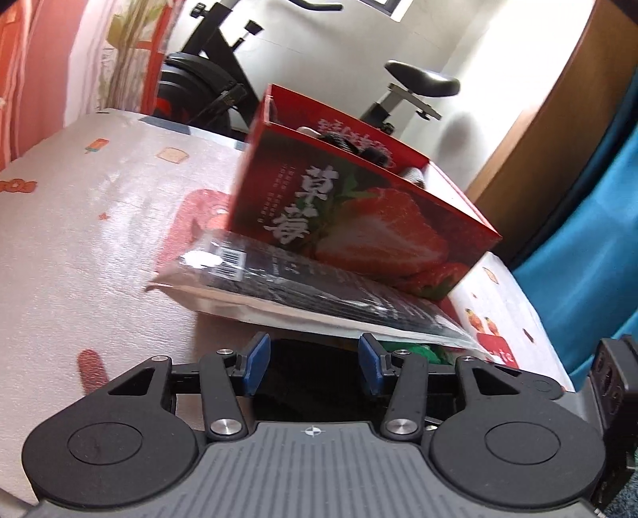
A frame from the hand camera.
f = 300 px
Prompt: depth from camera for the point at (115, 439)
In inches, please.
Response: 1.9 inches

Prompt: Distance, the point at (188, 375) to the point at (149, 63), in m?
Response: 0.706 meters

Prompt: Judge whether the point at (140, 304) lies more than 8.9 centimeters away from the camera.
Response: yes

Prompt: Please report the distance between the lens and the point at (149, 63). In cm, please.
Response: 47.3 centimeters

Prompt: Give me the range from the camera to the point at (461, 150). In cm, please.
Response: 79.9 centimeters

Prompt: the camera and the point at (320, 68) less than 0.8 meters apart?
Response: no

